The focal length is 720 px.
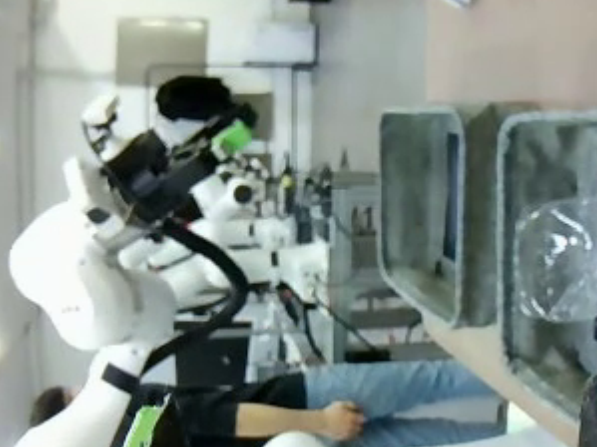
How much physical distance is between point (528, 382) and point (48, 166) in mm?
5579

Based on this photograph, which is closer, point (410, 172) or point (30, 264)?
point (30, 264)

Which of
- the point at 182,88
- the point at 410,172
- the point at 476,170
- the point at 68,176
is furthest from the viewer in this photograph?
the point at 182,88

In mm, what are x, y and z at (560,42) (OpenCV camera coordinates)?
(242, -169, 636)

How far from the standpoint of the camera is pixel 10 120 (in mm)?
5198

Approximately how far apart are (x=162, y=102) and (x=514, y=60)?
15.654ft

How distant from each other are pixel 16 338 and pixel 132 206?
463.2 centimetres

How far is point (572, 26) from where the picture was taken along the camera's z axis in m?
0.610

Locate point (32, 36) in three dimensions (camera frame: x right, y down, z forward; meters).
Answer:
(-2.197, -1.516, 5.596)

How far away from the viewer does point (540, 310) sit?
57.3 cm

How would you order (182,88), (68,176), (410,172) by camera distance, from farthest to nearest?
(182,88) → (410,172) → (68,176)

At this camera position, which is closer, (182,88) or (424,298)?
(424,298)

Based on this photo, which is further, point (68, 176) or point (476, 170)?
point (68, 176)

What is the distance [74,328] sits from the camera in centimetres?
83.4

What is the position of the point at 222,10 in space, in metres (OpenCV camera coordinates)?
(-0.644, -1.751, 5.843)

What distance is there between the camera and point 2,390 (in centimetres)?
456.7

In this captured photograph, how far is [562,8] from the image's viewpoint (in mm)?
629

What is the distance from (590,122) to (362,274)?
5.841 ft

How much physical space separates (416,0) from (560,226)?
2967 millimetres

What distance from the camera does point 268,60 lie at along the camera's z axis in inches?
227.35

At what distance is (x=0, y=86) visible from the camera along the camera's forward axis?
4928mm

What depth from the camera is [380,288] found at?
2272 millimetres

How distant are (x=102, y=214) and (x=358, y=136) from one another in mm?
3731
